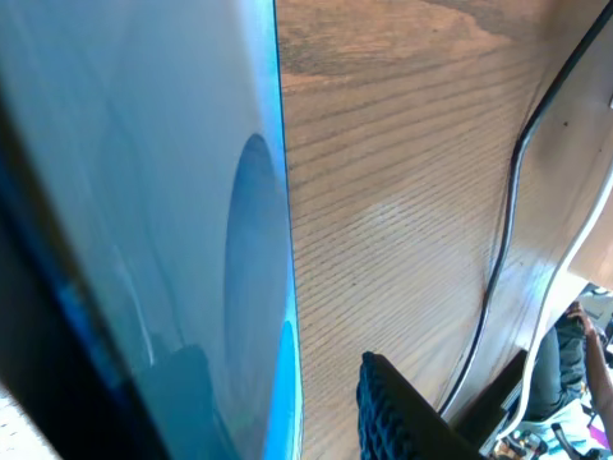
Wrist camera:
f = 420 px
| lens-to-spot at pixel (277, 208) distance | 10.6 cm. |
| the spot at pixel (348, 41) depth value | 10.3 cm. |
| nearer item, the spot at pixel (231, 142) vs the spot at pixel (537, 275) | The spot at pixel (231, 142). |
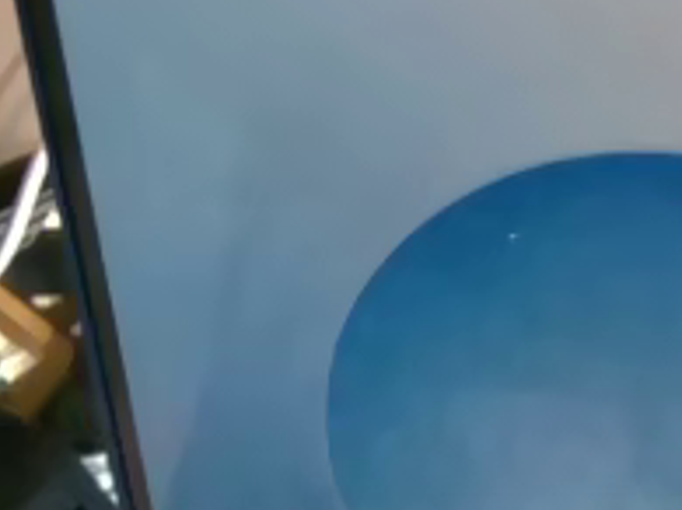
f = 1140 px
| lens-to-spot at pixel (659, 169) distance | 6.6 cm. |
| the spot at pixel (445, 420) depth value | 7.7 cm. |
